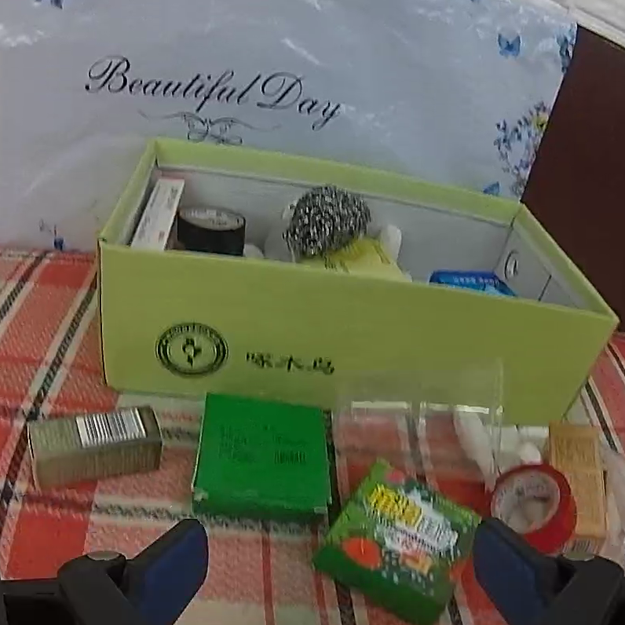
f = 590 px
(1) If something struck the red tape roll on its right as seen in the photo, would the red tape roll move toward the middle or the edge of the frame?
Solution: The middle
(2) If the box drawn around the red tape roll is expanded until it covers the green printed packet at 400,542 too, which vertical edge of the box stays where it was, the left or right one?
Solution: Right
